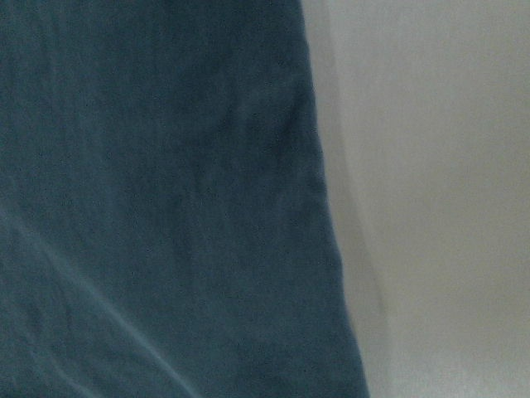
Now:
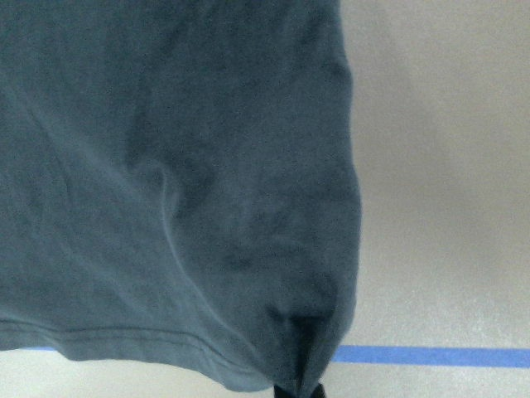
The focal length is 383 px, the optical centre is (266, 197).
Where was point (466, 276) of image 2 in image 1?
out of view
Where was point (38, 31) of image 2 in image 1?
[55, 185]
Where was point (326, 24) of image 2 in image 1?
[311, 212]
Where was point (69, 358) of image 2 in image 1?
out of view
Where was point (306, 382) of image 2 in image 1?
out of view
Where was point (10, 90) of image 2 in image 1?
[24, 232]
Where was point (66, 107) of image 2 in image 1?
[75, 253]
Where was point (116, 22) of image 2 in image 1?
[126, 186]
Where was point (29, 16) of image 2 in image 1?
[48, 172]
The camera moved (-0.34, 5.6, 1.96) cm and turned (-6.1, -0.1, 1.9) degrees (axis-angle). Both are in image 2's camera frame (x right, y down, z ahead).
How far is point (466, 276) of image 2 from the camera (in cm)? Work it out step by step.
In image 1: out of view, so can't triangulate
Depth by eye ≈ 16.8 cm
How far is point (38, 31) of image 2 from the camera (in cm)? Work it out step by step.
In image 1: (55, 185)
Lens distortion: small
Corrected for the turn = (55, 185) rotated by (6.1, 0.1, -1.9) degrees = (53, 151)
Shift in y = 151 - 31 = 120 px
Pixels from centre = 151 - 197 = -46 px
Depth = (focal length × move down - pixels from centre × move ahead) / shift = (383 × 5.6 - (-46) × 1.96) / 120 = (2144.8 - (-90.16)) / 120 = 2234.96 / 120 = 18.6 cm
